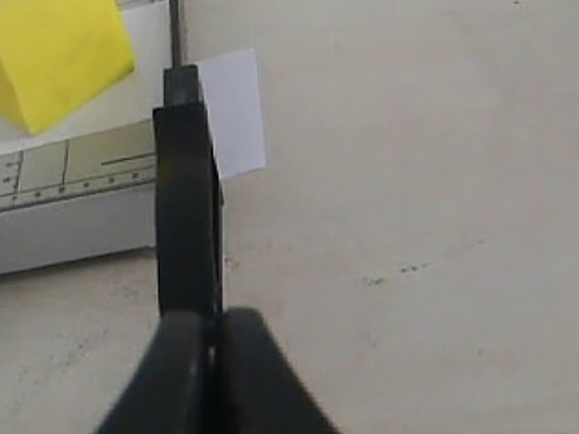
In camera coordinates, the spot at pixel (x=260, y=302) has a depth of 13.8 in.
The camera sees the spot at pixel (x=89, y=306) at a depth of 14.2 in.
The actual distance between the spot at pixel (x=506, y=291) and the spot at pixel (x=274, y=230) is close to 3.7 in.
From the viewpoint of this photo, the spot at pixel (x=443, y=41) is 18.0 in away.
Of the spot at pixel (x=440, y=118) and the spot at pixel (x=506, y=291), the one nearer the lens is the spot at pixel (x=506, y=291).
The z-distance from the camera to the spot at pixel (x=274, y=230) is 14.8 in.
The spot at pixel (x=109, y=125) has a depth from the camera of 15.1 in.
